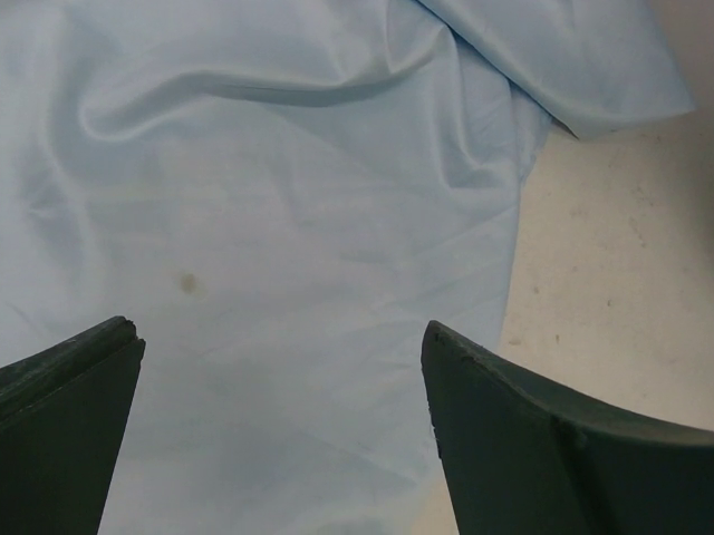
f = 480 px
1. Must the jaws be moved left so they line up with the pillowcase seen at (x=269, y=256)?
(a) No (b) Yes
b
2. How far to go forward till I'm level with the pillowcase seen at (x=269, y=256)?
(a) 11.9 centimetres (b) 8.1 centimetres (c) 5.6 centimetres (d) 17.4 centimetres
a
